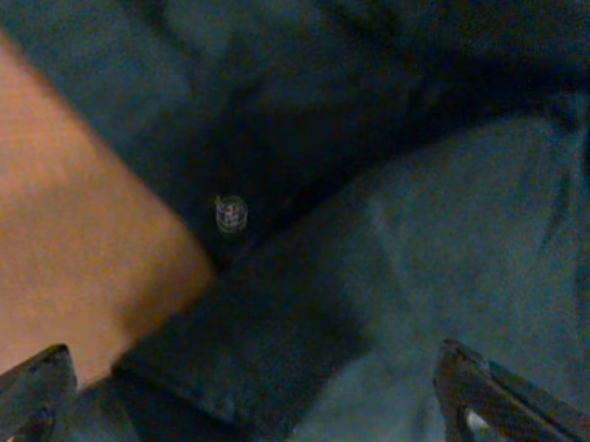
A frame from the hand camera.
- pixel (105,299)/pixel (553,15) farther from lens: pixel (553,15)
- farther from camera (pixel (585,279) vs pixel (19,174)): pixel (585,279)
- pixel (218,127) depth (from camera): 9 inches
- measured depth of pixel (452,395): 4 inches
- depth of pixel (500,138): 8 inches
